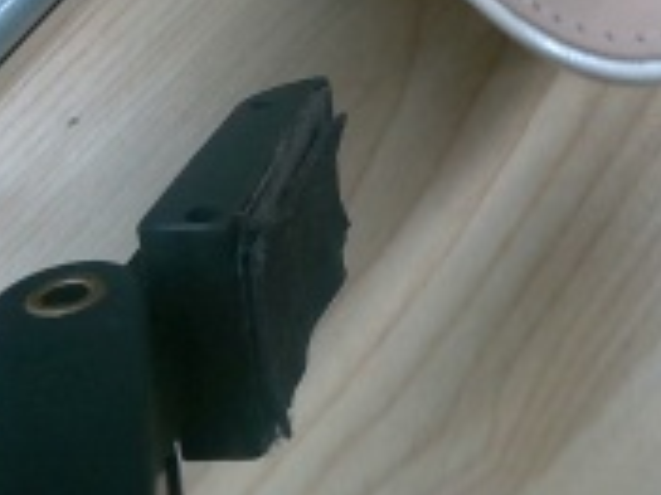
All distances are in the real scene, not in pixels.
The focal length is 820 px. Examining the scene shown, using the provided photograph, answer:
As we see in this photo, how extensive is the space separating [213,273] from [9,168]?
0.111 metres

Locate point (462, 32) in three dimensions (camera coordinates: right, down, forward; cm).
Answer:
(2.6, -4.2, 15.6)

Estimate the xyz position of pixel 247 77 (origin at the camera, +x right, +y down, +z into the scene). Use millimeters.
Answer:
(-16, -34, 166)

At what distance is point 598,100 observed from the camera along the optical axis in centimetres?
15.0

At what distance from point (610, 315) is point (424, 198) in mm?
42

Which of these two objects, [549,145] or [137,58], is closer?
[549,145]

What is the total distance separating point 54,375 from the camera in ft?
0.232

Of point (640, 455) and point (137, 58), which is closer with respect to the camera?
point (640, 455)

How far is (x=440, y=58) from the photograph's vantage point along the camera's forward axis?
0.516 ft

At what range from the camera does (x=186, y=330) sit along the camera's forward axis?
8.4 cm

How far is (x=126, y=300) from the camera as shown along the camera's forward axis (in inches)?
3.08

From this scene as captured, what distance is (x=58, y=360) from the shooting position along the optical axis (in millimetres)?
72

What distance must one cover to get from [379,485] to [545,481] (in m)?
0.031

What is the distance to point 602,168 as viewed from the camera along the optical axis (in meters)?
0.149

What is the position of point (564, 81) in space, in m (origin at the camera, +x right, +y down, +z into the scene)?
(0.045, -0.032, 0.151)

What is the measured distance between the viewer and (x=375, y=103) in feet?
0.525

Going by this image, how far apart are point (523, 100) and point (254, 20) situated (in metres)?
0.056

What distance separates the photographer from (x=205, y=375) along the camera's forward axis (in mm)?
85

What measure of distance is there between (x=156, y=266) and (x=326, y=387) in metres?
0.084

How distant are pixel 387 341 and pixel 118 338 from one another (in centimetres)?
9.0
